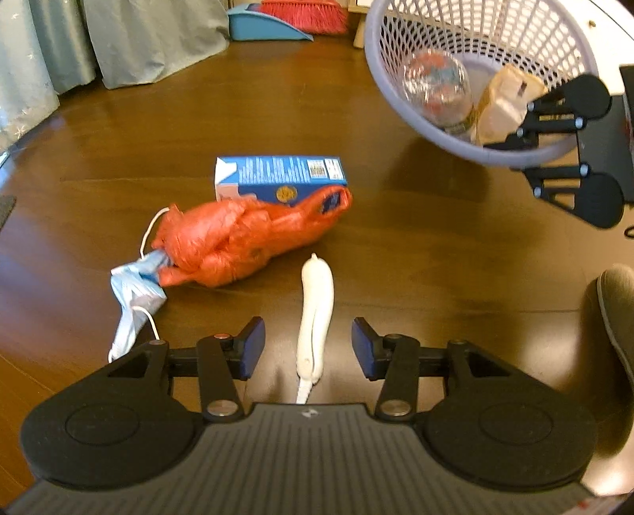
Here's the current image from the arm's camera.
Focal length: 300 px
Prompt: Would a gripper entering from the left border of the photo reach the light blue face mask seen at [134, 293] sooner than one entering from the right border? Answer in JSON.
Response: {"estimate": "yes"}

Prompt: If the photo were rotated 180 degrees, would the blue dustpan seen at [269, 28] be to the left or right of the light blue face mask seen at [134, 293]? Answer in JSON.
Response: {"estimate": "left"}

